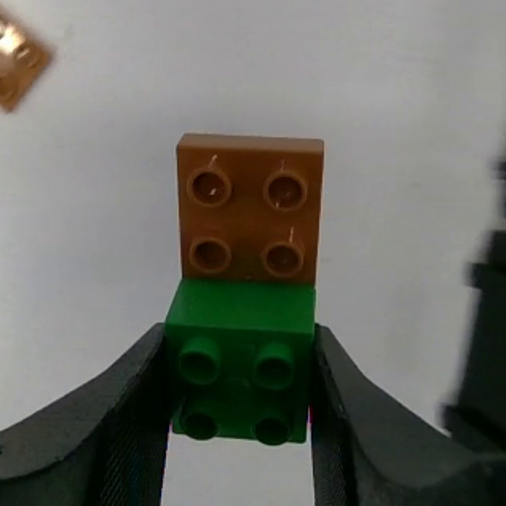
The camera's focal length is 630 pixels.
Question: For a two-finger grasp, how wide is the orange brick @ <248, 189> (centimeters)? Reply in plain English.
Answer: For the orange brick @ <248, 189>, the width is 3.0 centimetres.

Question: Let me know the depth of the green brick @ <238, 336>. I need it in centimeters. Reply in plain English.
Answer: The z-distance from the camera to the green brick @ <238, 336> is 12.7 centimetres.

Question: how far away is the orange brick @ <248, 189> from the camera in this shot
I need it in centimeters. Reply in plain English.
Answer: The range from the camera to the orange brick @ <248, 189> is 13.3 centimetres.

